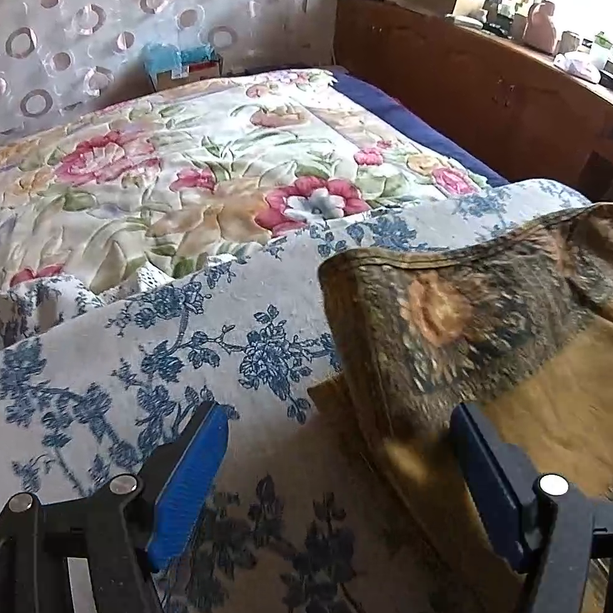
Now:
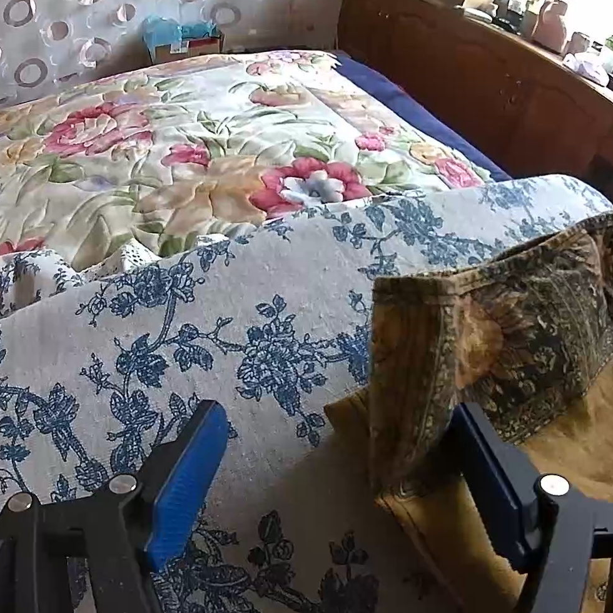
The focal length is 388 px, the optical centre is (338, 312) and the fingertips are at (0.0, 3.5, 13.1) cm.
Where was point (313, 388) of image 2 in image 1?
[300, 378]
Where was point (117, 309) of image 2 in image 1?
[141, 322]
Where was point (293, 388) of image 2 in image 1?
[284, 379]
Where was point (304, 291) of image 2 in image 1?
[293, 301]
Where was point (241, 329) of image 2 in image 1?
[242, 334]
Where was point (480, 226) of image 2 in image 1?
[452, 234]
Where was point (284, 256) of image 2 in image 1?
[277, 273]
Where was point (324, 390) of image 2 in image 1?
[309, 379]
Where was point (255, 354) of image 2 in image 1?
[253, 353]
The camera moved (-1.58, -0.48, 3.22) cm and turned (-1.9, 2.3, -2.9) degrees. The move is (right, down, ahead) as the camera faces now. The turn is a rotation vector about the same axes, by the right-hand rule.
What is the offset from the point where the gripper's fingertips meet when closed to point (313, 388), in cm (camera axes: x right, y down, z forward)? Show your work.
Match in image 1: (300, 378)
Lens distortion: small
Without the rotation = (300, 378) rotated by (1.9, -2.3, 2.9) degrees = (281, 363)
Parallax in x = 281 - 313 = -32 px
Pixels from centre = 281 - 338 = -57 px
Depth = (focal length × move right - pixels from centre × move ahead) / parallax = (388 × (-1.58) - (-57) × 3.22) / (-32) = (-613.04 - (-183.54)) / (-32) = -429.5 / (-32) = 13.4 cm
Right of the camera = (x - centre x) × depth / focal length = (313 - 338) × 13.4 / 388 = -0.9 cm
Down from the camera = (y - centre y) × depth / focal length = (388 - 312) × 13.4 / 388 = 2.6 cm
From the fingertips = (right, down, depth) - fingertips = (-0.9, 2.6, 13.4) - (0.0, 3.5, 13.1) = (-0.9, -0.9, 0.3) cm
If I closed now, would that point be between the fingertips? maybe
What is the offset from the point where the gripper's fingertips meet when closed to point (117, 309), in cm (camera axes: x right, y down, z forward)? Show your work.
Match in image 1: (141, 322)
Lens distortion: large, but it mostly cancels out here
Without the rotation = (141, 322) rotated by (1.9, -2.3, 2.9) degrees = (121, 299)
Parallax in y = 299 - 309 = -10 px
Pixels from centre = 299 - 312 = -13 px
Depth = (focal length × move down - pixels from centre × move ahead) / parallax = (388 × (-0.48) - (-13) × 3.22) / (-10) = (-186.24 - (-41.86)) / (-10) = -144.38 / (-10) = 14.4 cm
Right of the camera ≈ -9.2 cm
Down from the camera ≈ -0.1 cm
From the fingertips = (right, down, depth) - fingertips = (-9.2, -0.1, 14.4) - (0.0, 3.5, 13.1) = (-9.2, -3.6, 1.3) cm
If I closed now, would that point be between the fingertips? no
